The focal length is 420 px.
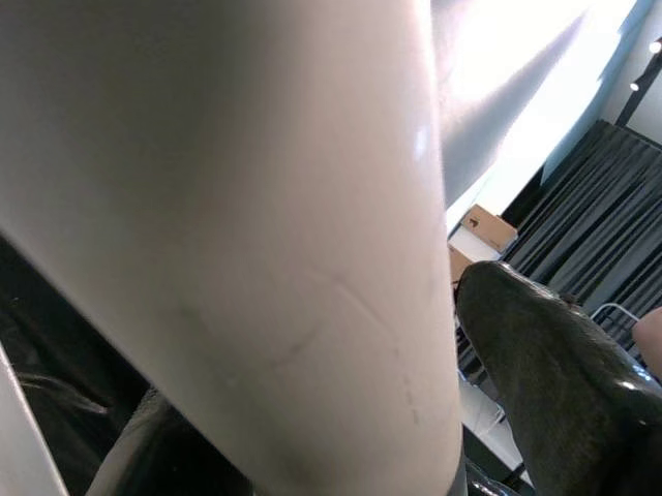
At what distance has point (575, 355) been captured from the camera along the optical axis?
62mm

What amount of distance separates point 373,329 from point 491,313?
3.6 centimetres

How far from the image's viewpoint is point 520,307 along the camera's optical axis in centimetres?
7.5

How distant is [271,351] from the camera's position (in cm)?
5.5

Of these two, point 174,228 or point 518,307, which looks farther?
point 518,307

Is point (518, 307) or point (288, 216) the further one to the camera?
point (518, 307)

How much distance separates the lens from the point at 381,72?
0.048 metres

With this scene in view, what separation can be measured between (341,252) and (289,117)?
17 millimetres

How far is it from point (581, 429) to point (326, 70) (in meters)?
0.059

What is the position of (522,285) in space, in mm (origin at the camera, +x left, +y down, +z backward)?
(-36, 7, -81)

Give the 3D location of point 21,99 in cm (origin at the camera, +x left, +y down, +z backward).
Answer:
(3.3, -1.6, -4.3)

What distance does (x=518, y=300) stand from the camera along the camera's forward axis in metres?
0.077

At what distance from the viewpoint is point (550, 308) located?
72mm

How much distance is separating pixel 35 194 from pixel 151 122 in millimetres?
18

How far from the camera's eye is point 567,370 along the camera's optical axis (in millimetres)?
62

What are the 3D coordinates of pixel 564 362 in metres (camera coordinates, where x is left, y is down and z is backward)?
(-0.035, 0.017, -0.063)

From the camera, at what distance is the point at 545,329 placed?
68mm

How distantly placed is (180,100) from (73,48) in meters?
0.011

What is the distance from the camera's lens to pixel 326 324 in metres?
0.054
